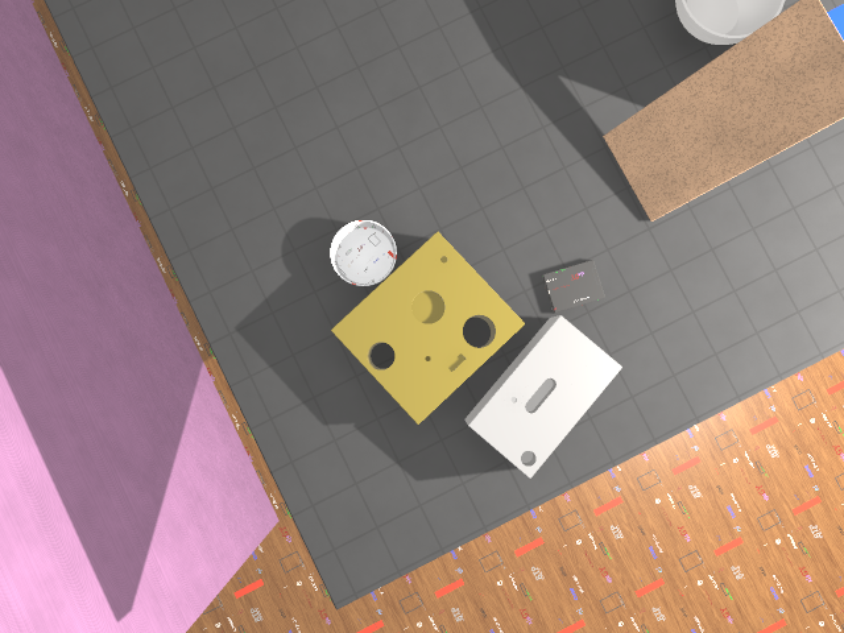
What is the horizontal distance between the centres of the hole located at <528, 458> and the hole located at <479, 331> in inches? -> around 5.3 inches
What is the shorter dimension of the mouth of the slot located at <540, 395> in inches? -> around 0.5 inches
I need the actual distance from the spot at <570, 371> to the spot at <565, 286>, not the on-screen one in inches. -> around 3.9 inches
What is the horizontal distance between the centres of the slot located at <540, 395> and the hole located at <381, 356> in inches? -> around 6.4 inches
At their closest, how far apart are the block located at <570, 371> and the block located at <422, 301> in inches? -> around 0.8 inches
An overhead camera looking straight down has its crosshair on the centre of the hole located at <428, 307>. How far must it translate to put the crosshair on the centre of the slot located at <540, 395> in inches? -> around 5.6 inches
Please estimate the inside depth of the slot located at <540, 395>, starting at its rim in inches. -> around 0.5 inches
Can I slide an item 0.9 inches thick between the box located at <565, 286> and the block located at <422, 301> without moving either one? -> yes
